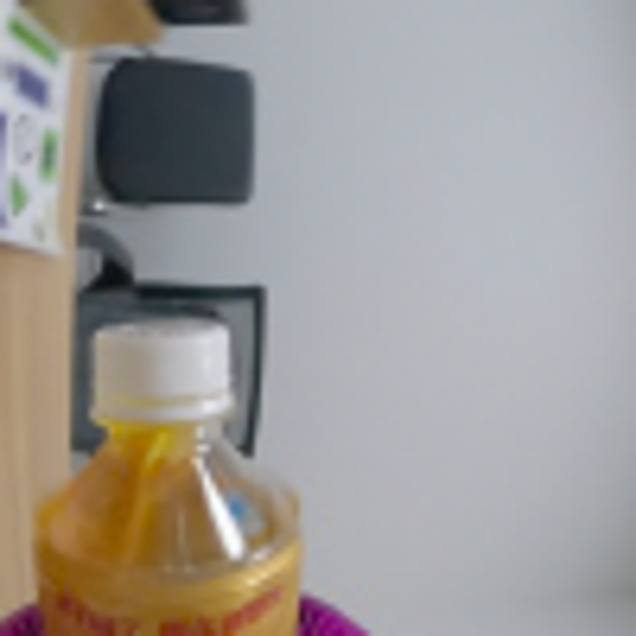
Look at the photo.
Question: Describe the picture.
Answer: A blurry close-up shows a clear bottle with a white cap and yellow-orange contents, with dark chairs, a light wooden surface and a plain pale grey area behind it.

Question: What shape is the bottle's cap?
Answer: Short cylinder

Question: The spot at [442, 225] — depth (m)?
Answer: ~1.62 meters

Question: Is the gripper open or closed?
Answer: Can't tell; no jaws are clearly visible

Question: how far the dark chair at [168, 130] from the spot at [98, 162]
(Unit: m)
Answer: ~0.19 meters

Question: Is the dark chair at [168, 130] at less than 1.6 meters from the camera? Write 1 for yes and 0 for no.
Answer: 1

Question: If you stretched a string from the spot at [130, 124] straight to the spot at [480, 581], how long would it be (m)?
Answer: ~1.82 meters

